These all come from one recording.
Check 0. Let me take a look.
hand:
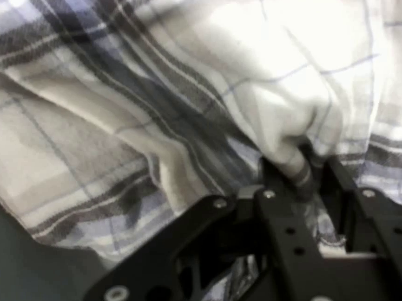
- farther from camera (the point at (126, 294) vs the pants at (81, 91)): The pants at (81, 91).
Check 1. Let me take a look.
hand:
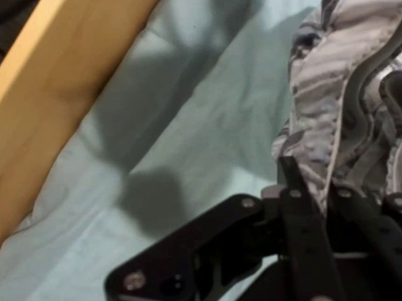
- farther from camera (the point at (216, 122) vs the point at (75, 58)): The point at (216, 122).
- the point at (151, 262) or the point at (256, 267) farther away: The point at (256, 267).
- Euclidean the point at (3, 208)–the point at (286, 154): 450 millimeters.
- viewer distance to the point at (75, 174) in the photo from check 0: 161 millimeters.
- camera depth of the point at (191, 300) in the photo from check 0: 101 millimeters.
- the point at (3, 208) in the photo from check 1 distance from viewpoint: 485 millimeters.
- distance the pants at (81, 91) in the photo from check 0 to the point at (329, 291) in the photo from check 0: 127 millimeters.
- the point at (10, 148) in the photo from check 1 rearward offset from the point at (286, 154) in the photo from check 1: 245 millimeters.
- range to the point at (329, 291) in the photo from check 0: 71 millimeters.
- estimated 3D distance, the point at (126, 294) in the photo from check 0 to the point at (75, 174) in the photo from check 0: 90 millimeters.
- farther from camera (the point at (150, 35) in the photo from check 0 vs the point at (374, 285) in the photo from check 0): The point at (150, 35) in the photo from check 0.
